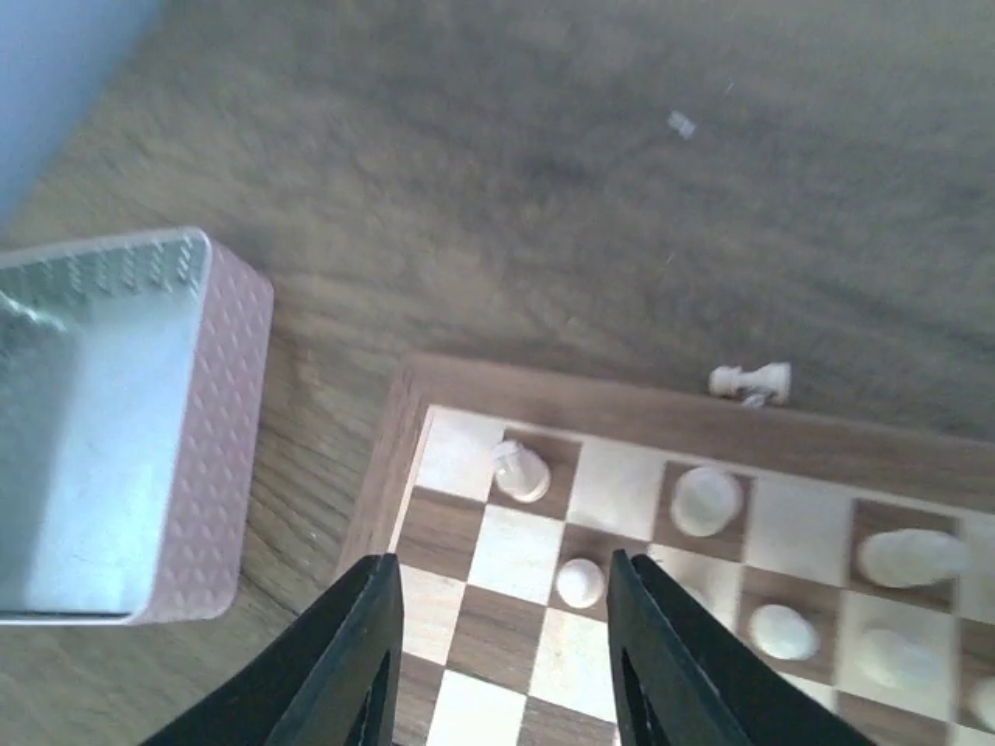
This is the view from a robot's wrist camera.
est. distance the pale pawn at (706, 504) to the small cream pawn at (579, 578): 3 inches.
